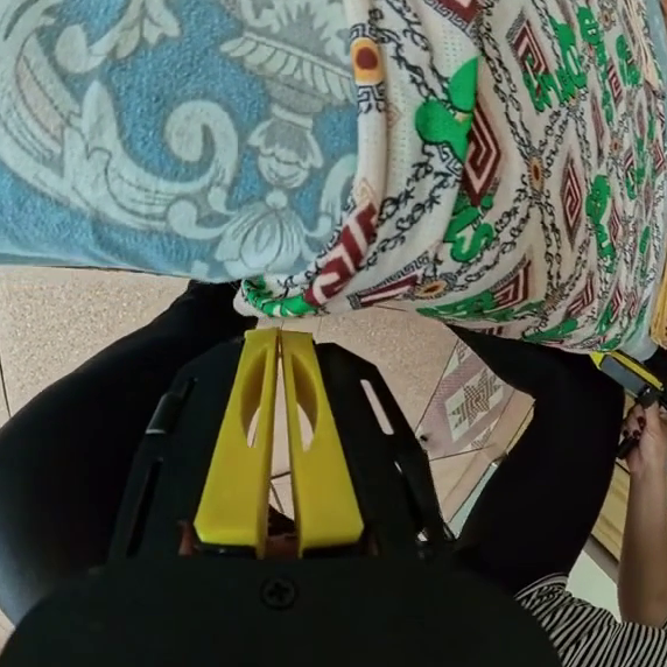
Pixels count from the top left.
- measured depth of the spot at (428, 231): 12.8 centimetres
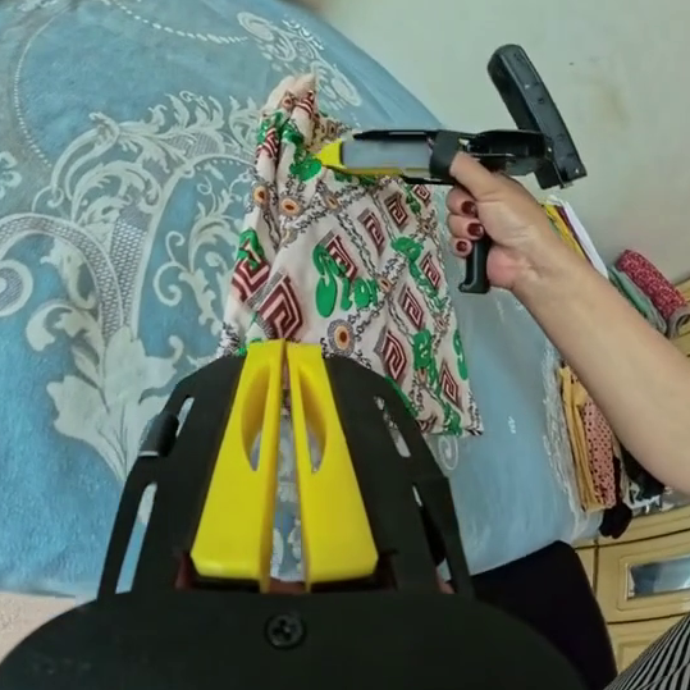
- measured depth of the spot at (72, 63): 19.8 centimetres
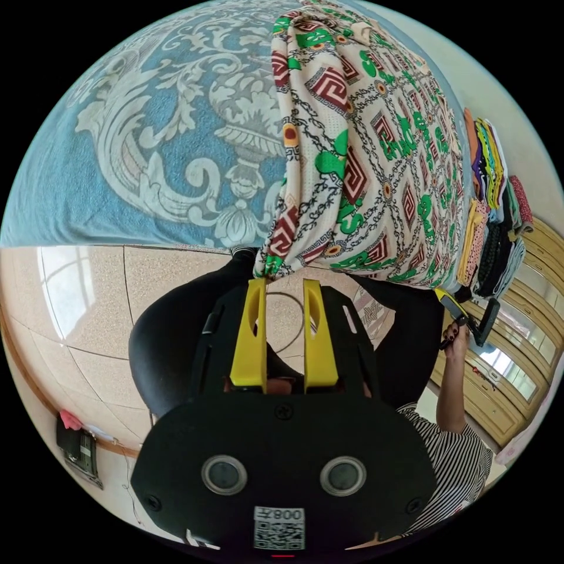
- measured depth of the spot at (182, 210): 8.8 centimetres
